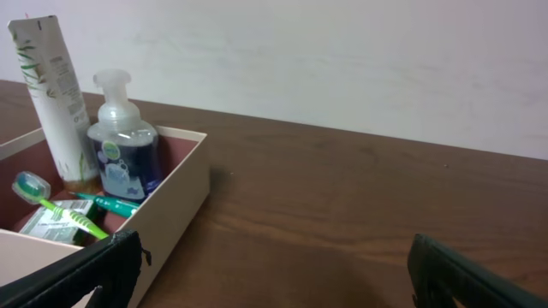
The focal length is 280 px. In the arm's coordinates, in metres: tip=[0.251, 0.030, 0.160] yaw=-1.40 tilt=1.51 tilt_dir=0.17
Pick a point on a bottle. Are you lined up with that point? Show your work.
Bottle: at (122, 136)
Spot straight below the gripper: below the image
Offset right in the image ~ -0.158 m
Offset up in the image ~ 0.199 m
Image right, in the arm's axes = (cos(yaw), sin(yaw)) = (cos(-1.40), sin(-1.40)) = (0.170, -0.985)
Image up, in the arm's axes = (-sin(yaw), cos(yaw)) = (0.985, 0.170)
Move = offset right * image right + offset up * image up = -0.158 * (0.170, -0.985) + 0.199 * (0.985, 0.170) = (0.169, 0.189) m
New position = tip + move = (0.251, 0.030) + (0.169, 0.189) = (0.420, 0.219) m
Distance to move = sqrt(0.169**2 + 0.189**2) = 0.254 m
Lined up (within 0.02 m)? 0.254 >= 0.02, so no
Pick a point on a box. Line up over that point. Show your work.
Box: at (163, 217)
Spot straight below the gripper: below the image
Offset right in the image ~ -0.100 m
Offset up in the image ~ 0.133 m
Image right, in the arm's axes = (cos(yaw), sin(yaw)) = (cos(-1.40), sin(-1.40)) = (0.170, -0.985)
Image up, in the arm's axes = (-sin(yaw), cos(yaw)) = (0.985, 0.170)
Move = offset right * image right + offset up * image up = -0.100 * (0.170, -0.985) + 0.133 * (0.985, 0.170) = (0.114, 0.121) m
New position = tip + move = (0.251, 0.030) + (0.114, 0.121) = (0.365, 0.151) m
Distance to move = sqrt(0.114**2 + 0.121**2) = 0.166 m
Lined up before the move (within 0.02 m)? 0.166 >= 0.02, so no
